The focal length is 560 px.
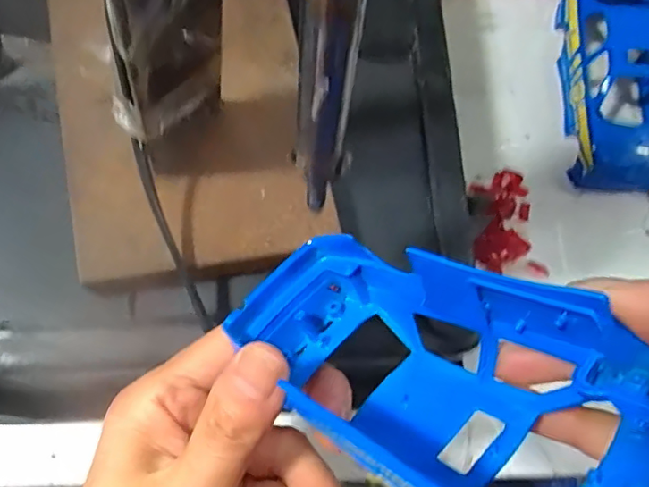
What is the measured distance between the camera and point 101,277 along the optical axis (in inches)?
7.89

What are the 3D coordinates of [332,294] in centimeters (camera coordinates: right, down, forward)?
(0.2, 1.8, 19.1)

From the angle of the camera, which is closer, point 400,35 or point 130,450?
point 130,450

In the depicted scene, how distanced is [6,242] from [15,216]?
12mm

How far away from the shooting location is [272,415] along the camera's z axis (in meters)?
0.146

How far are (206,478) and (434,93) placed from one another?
19.0cm

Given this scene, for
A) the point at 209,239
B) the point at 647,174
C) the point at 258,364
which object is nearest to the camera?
the point at 258,364

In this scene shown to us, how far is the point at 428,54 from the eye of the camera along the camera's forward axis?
0.264 meters

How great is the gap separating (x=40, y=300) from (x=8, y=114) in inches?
3.32

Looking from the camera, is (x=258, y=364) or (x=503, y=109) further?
(x=503, y=109)

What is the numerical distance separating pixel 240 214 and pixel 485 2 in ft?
0.855

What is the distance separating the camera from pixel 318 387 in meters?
0.175

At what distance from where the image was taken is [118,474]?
0.155 metres

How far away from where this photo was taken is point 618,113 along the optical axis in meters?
0.375

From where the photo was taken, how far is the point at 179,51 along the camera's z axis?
18.5 centimetres

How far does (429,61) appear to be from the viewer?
0.862 ft

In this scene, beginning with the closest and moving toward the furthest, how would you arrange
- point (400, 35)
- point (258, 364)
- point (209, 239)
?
point (258, 364), point (209, 239), point (400, 35)

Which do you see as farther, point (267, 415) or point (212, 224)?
point (212, 224)

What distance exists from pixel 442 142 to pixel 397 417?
13.7 centimetres

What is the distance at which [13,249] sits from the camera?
0.218 metres

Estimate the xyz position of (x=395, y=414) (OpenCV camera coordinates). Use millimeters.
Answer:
(20, 49, 160)

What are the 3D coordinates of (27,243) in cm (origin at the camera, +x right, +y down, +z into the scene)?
(-12.2, 0.0, 22.0)
